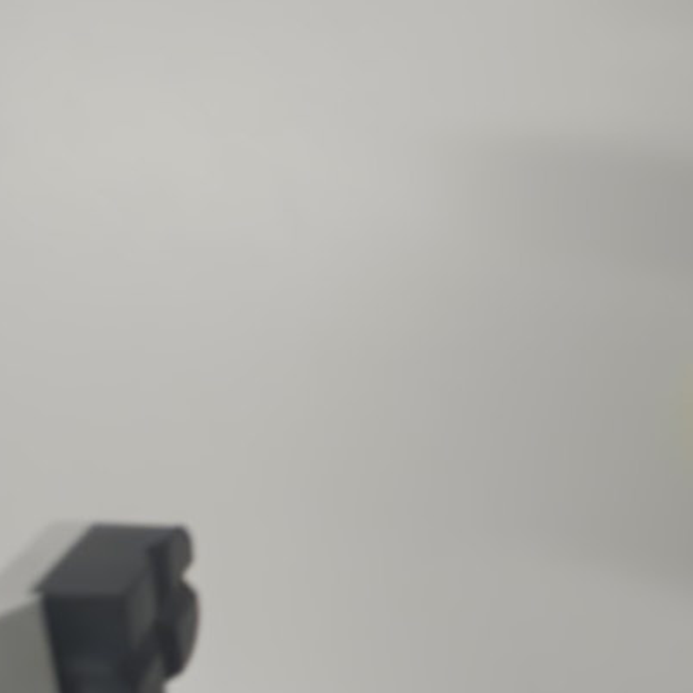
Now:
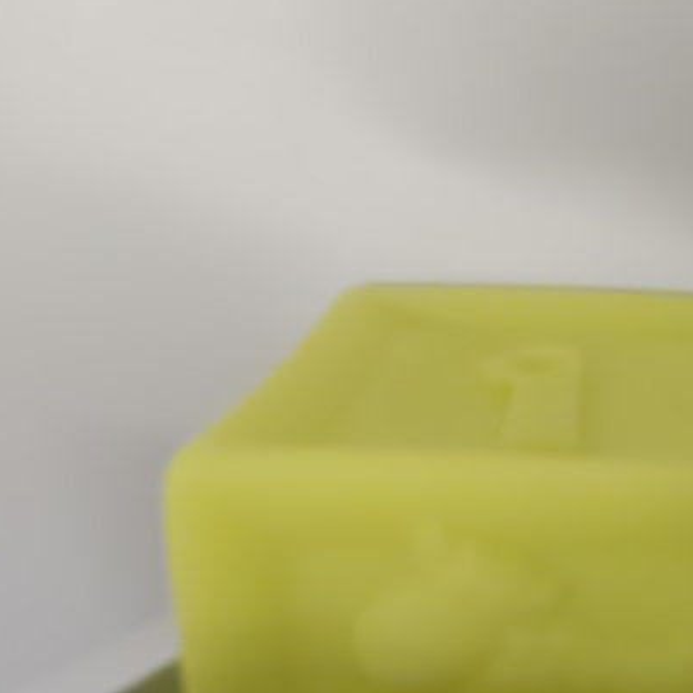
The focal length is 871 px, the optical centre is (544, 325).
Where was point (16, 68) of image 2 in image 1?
[605, 303]
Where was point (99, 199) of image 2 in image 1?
[631, 337]
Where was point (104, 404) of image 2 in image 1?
[635, 402]
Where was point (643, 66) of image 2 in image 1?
out of view
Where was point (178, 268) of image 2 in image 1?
[656, 353]
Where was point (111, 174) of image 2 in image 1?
[634, 329]
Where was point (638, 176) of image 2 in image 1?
out of view
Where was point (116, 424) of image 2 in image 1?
[640, 408]
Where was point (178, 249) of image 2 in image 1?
[656, 347]
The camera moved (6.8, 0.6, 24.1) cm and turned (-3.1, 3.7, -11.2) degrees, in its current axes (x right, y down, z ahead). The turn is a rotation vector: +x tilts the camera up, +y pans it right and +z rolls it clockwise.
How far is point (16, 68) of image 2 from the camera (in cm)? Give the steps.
In image 1: (605, 303)
Lens distortion: small
Corrected for the turn = (605, 303) rotated by (3.1, -3.7, 11.2) degrees = (557, 263)
Disparity in x = 557 - 16 = 541 px
Pixels from centre = 557 - 544 = 13 px
Depth = (focal length * move right - pixels from centre * move ahead) / disparity = (871 * 6.8 - 13 * 24.1) / 541 = (5922.8 - 313.3) / 541 = 5609.5 / 541 = 10.4 cm
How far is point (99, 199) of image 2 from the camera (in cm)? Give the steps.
In image 1: (631, 337)
Lens distortion: small
Corrected for the turn = (631, 337) rotated by (3.1, -3.7, 11.2) degrees = (575, 301)
Disparity in x = 575 - 99 = 476 px
Pixels from centre = 575 - 544 = 31 px
Depth = (focal length * move right - pixels from centre * move ahead) / disparity = (871 * 6.8 - 31 * 24.1) / 476 = (5922.8 - 747.1) / 476 = 5175.7 / 476 = 10.9 cm
